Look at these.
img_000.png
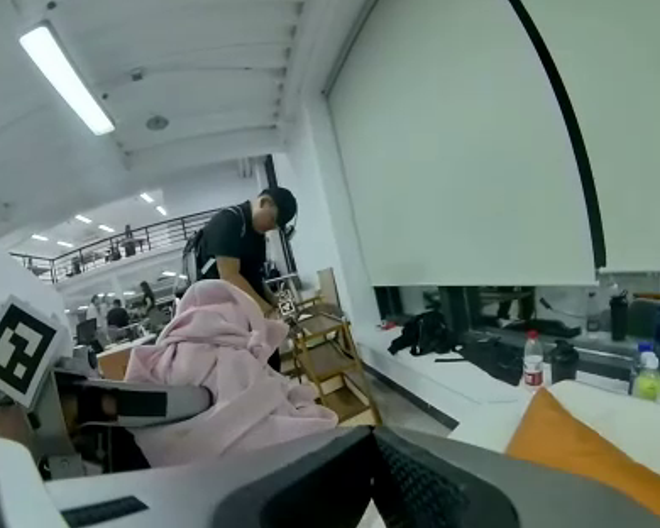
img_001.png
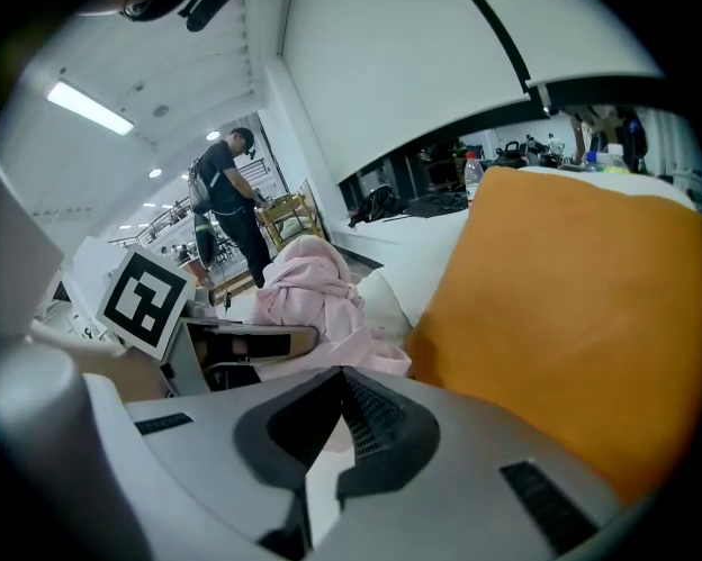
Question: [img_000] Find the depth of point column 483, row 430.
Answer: 51.4 centimetres

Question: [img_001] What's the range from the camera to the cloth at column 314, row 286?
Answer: 19.3 centimetres

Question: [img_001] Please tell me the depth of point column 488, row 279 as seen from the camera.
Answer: 16.3 centimetres

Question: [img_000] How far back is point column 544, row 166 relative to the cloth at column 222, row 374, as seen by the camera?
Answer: 40.5 centimetres

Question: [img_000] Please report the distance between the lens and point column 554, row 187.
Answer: 59.0 centimetres

